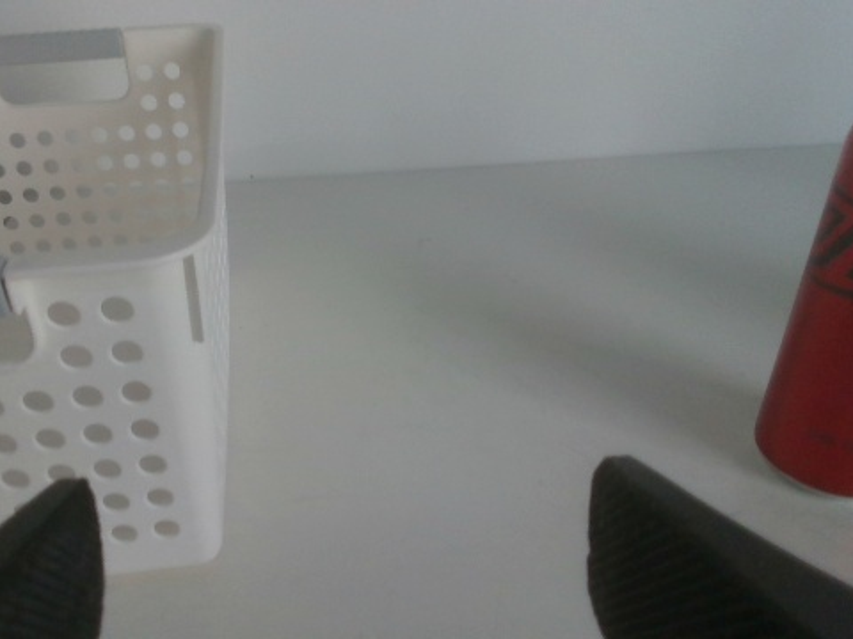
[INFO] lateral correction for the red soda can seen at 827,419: 18.0cm right.
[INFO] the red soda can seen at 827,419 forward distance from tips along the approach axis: 16.1cm.
